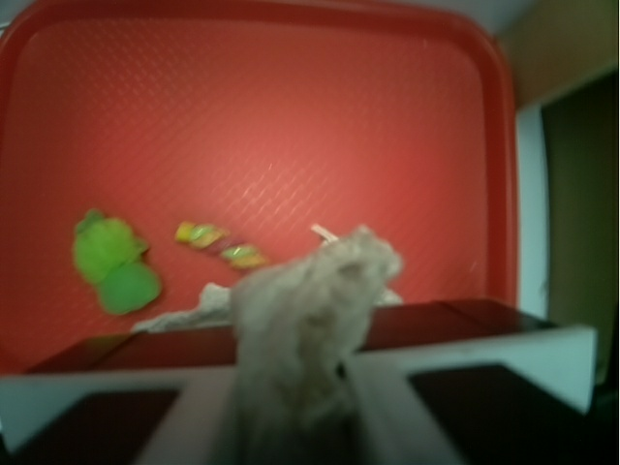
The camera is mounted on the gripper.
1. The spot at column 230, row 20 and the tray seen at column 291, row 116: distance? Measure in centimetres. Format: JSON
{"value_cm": 8.8}
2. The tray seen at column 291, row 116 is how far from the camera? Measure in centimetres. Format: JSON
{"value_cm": 23.7}
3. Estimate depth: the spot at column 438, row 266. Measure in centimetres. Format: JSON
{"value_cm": 24.7}
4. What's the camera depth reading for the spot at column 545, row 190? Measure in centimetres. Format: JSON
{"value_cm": 26.3}
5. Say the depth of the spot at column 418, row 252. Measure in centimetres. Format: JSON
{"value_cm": 24.5}
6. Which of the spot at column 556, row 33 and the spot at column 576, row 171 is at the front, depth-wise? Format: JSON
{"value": "spot at column 556, row 33"}
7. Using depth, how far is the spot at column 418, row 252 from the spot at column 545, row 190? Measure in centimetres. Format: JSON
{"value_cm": 13.5}
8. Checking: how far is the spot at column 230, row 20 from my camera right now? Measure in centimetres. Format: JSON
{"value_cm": 23.4}
